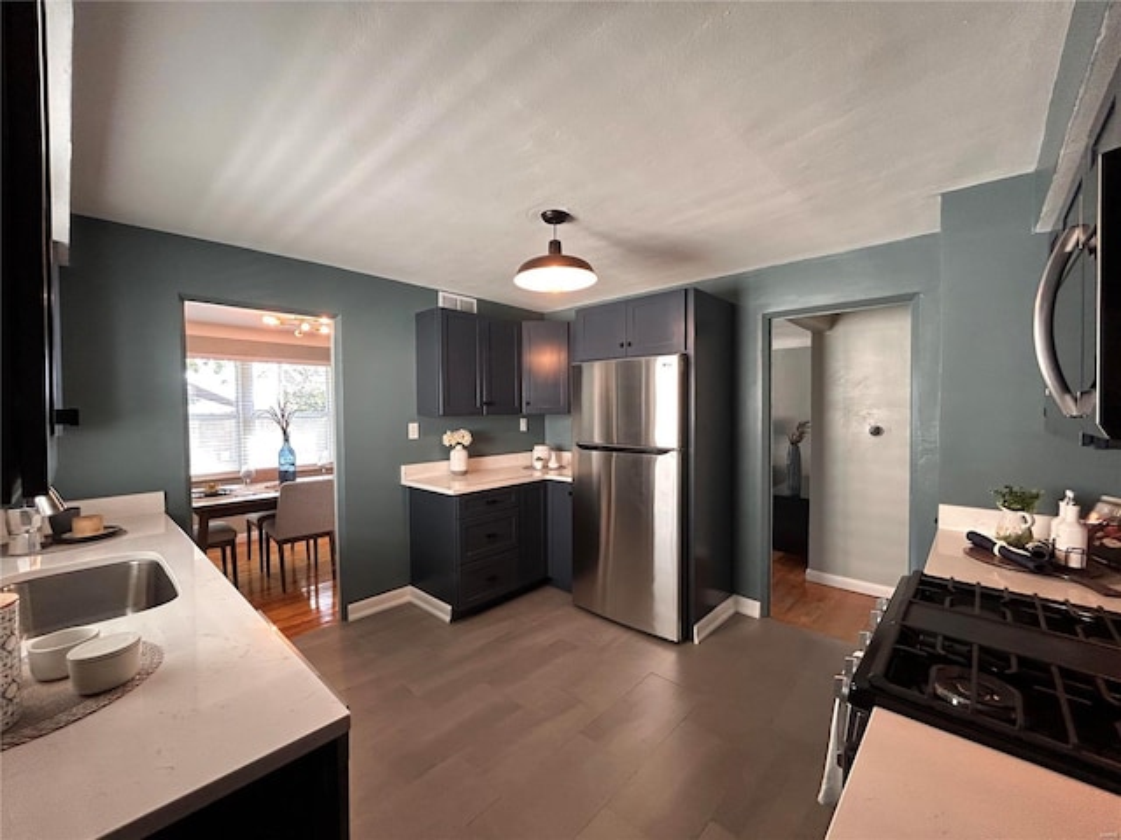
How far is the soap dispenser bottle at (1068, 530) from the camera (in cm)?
148.8
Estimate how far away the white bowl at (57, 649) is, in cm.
88.7
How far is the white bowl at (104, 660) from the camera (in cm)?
85.4
